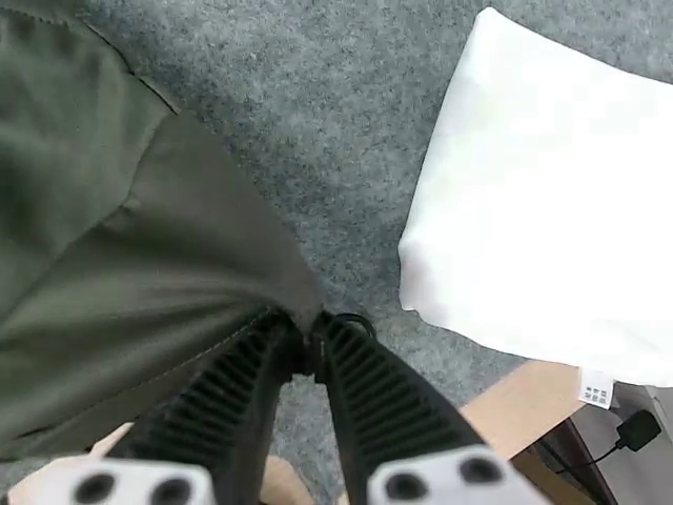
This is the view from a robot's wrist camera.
[request] Depth to the point at (118, 48), please. [meters]
[reply] 0.209
[request] Let me know the depth of the folded white shirt at (547, 189). [meters]
[reply] 0.231
[request] Let me know the depth of the point at (643, 339). [meters]
[reply] 0.243
[request] Give me the range from the camera to the point at (335, 101). [meters]
[reply] 0.220
[request] Tell me the distance from the viewpoint to the point at (101, 121). [meters]
[reply] 0.190
[request] depth of the point at (549, 194)
[meters]
[reply] 0.232
